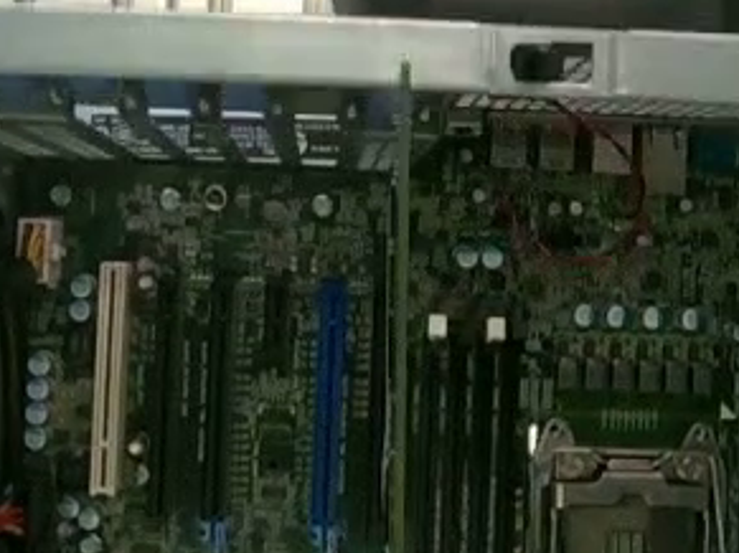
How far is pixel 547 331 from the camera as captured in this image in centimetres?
38.9

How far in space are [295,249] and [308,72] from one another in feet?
0.51

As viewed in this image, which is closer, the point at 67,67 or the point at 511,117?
the point at 67,67

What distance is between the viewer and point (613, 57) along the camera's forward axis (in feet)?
0.78

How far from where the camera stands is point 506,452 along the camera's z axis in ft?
1.27

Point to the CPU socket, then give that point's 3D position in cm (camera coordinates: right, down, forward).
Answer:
[633,549], at (10.0, 10.4, 38.8)

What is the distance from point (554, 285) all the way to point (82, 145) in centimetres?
18.4

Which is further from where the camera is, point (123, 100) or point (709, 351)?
point (709, 351)

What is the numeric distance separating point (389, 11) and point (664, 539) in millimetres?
232

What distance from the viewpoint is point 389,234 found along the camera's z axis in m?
0.39

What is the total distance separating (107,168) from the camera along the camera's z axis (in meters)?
0.38

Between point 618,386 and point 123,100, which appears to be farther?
point 618,386

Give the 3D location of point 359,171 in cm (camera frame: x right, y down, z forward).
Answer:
(-0.4, -4.0, 37.9)

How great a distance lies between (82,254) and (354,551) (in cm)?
15.3

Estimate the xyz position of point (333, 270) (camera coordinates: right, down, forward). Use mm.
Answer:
(-14, -3, 386)

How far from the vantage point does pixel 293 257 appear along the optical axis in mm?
385

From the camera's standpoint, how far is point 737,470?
0.39 metres

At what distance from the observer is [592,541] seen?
1.269ft

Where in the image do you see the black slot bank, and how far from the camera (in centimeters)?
[473, 447], 38.6 centimeters
